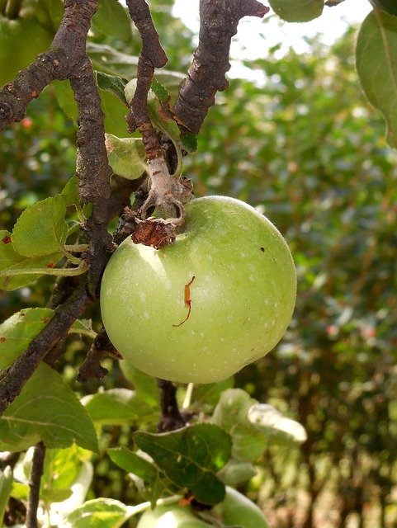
Lengthwise, the brown scar on apple at 186,301 comes in at around 16 mm.
The real-world width of the shaded leaf at 191,458 is close to 28 mm.
The real width of the small twig at 169,408 is roughly 8 mm.
Weighing the green leaf at 128,66 against the brown scar on apple at 186,301 for camera distance, the nearer is the brown scar on apple.
To grasp the green leaf at 128,66, the gripper must open about 35 mm.
Lengthwise, the green apple at 201,295 comes in at around 65 mm.
